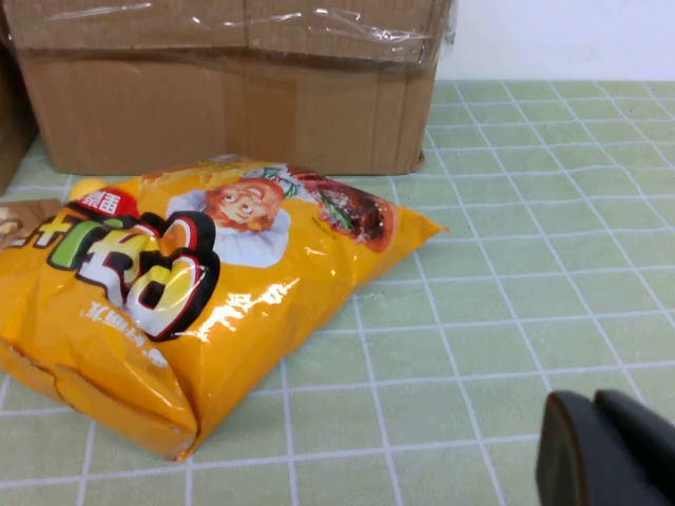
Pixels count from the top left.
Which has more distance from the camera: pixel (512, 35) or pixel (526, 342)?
Pixel (512, 35).
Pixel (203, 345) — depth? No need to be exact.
Approximately 0.30 meters.
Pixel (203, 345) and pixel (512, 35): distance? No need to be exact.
Approximately 0.49 meters.
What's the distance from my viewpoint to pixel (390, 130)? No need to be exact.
Approximately 0.48 meters.
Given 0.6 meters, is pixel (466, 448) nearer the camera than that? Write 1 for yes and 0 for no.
1
